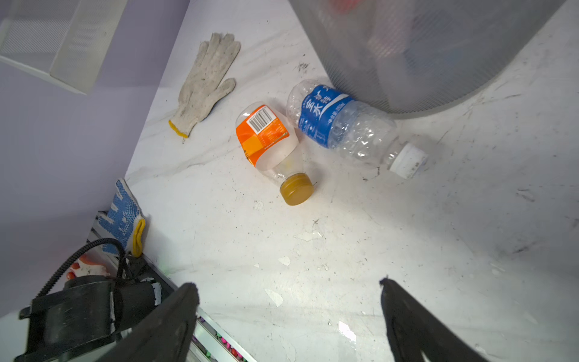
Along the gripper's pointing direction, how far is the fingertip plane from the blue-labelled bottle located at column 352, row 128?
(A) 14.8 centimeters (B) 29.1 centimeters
A
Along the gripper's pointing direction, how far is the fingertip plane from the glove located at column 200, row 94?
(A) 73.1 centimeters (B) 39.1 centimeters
B
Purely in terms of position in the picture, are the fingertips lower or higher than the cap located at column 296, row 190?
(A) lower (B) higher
A
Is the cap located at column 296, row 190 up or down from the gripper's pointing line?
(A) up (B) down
B
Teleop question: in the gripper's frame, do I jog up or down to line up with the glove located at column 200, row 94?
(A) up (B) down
A
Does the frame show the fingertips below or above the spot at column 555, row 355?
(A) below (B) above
B
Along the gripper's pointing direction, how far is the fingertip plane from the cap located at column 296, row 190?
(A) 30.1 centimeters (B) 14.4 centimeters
B
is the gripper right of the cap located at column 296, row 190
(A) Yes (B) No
B
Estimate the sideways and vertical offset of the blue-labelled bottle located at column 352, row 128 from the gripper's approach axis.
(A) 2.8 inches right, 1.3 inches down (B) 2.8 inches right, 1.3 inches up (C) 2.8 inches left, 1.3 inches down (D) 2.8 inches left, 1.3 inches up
B
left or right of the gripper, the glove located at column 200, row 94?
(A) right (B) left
B
